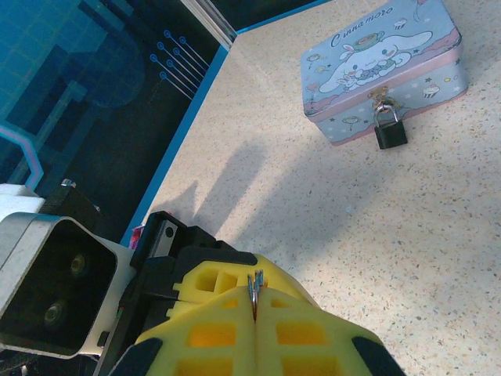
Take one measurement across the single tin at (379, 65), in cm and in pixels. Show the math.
Actual size: about 14.3 cm
Edges: (359, 19), (401, 117)
Size in pixels = sqrt((401 - 359)^2 + (117 - 19)^2) = 107 px
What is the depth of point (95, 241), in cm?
12.9
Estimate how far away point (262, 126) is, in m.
0.561
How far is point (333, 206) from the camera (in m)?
0.391
